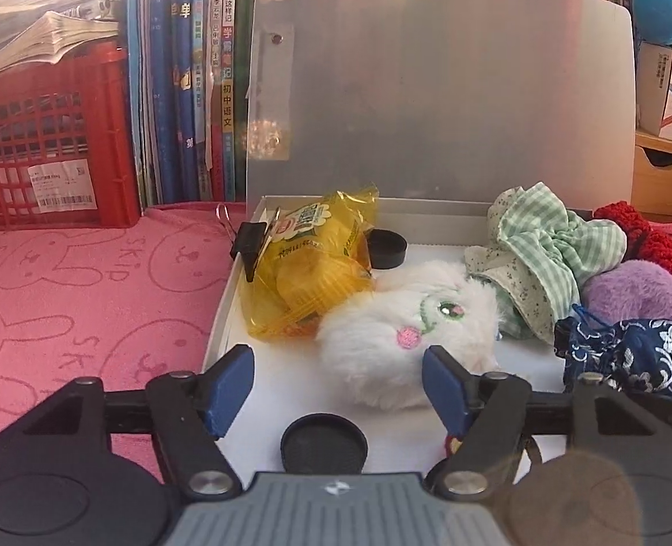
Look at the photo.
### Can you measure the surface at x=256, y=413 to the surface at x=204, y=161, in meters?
My estimate is 0.216 meters.

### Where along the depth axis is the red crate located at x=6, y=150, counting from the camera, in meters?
0.270 meters or so.

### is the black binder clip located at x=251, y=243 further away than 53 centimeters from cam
No.

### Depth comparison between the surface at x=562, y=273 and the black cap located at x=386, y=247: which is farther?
The black cap located at x=386, y=247 is the more distant one.

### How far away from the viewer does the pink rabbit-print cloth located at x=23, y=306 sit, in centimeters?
The camera is 22.2 centimeters from the pink rabbit-print cloth located at x=23, y=306.

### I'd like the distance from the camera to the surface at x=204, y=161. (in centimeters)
Roughly 31.8 centimeters.

